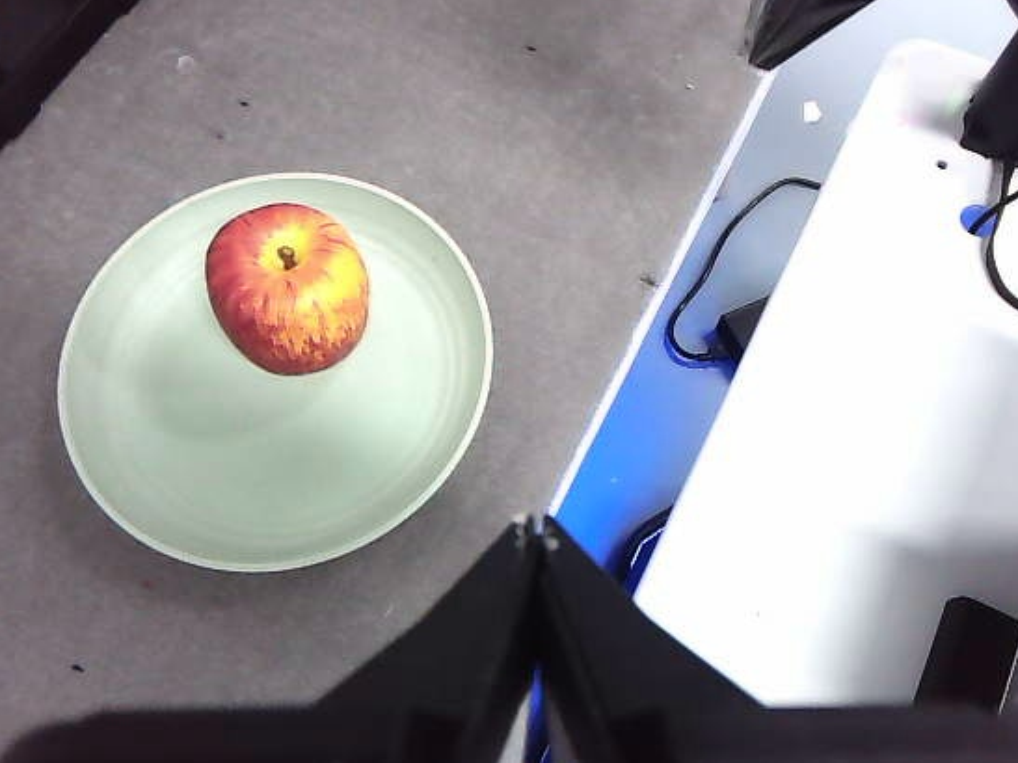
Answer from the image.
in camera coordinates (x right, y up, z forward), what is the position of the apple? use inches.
[-3.7, 1.4, 12.6]

